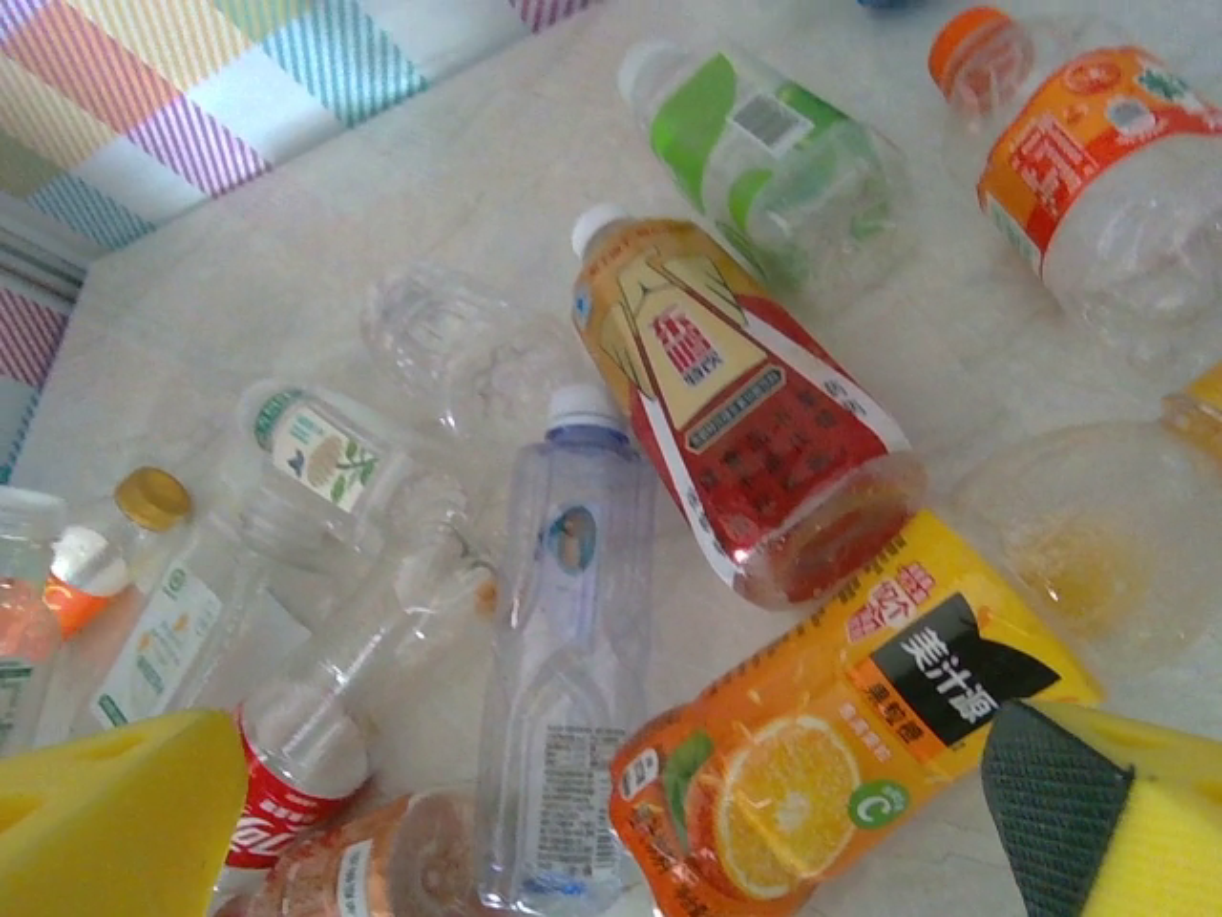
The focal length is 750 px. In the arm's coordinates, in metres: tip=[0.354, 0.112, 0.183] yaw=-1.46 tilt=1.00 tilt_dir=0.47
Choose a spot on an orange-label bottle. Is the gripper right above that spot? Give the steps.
Orange-label bottle: pixel (821, 765)
Spot straight below the gripper: (845, 780)
Gap right in the image ≈ -0.005 m
Gap up in the image ≈ 0.005 m
Image right, in the arm's axes = (cos(yaw), sin(yaw)) = (cos(-1.46), sin(-1.46)) = (0.111, -0.994)
Image up, in the arm's axes = (-sin(yaw), cos(yaw)) = (0.994, 0.111)
Move = gap right * image right + gap up * image up = -0.005 * (0.111, -0.994) + 0.005 * (0.994, 0.111) = (0.004, 0.006) m
New position = tip + move = (0.354, 0.112) + (0.004, 0.006) = (0.358, 0.118) m
Distance to move = sqrt(0.004^2 + 0.006^2) = 0.007 m
Lined up (within 0.02 m)? 0.007 < 0.02, so yes
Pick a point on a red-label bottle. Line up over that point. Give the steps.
Red-label bottle: pixel (755, 430)
Spot straight below the gripper: (845, 780)
Gap right in the image ≈ -0.010 m
Gap up in the image ≈ 0.095 m
Image right, in the arm's axes = (cos(yaw), sin(yaw)) = (cos(-1.46), sin(-1.46)) = (0.111, -0.994)
Image up, in the arm's axes = (-sin(yaw), cos(yaw)) = (0.994, 0.111)
Move = gap right * image right + gap up * image up = -0.010 * (0.111, -0.994) + 0.095 * (0.994, 0.111) = (0.093, 0.020) m
New position = tip + move = (0.354, 0.112) + (0.093, 0.020) = (0.447, 0.132) m
Distance to move = sqrt(0.093^2 + 0.020^2) = 0.095 m
Lined up before the move (within 0.02 m)? 0.095 >= 0.02, so no
